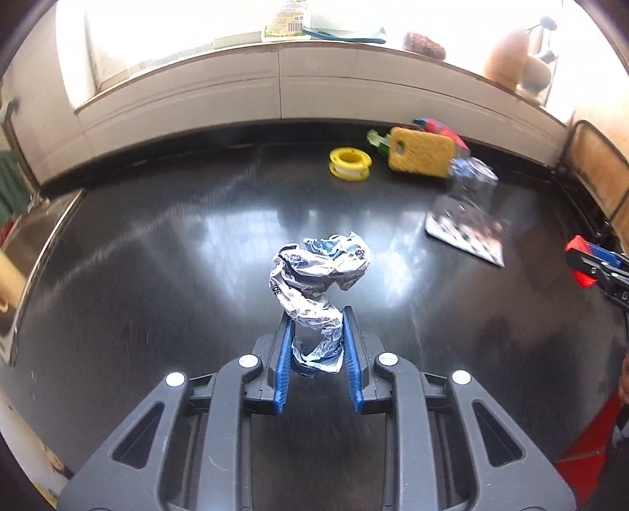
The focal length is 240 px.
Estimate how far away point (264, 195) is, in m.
0.27
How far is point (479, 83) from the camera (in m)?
0.25
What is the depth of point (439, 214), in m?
0.26
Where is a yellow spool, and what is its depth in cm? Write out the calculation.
Location: (350, 164)
Opposite edges: (330, 161), (369, 167)
Span in pixels = √((369 - 330)² + (167 - 161)²) = 39 px
Real span ≈ 4.9 cm
Distance = focal length · real span / span in pixels = 240 · 4.9 / 39 = 30.2 cm
